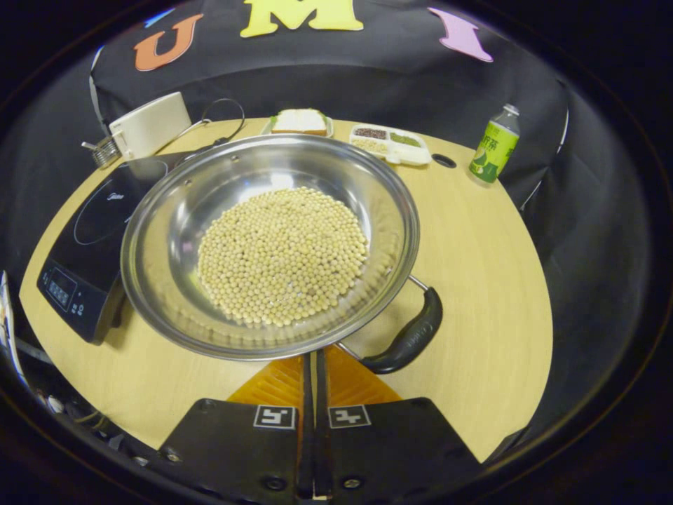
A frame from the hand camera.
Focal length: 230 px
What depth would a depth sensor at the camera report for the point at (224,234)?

0.211 m

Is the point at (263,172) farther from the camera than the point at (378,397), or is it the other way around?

the point at (263,172)

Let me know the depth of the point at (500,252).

0.261 m

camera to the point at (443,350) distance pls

0.182 m

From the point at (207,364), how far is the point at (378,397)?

0.163 m

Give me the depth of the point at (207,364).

0.160 m

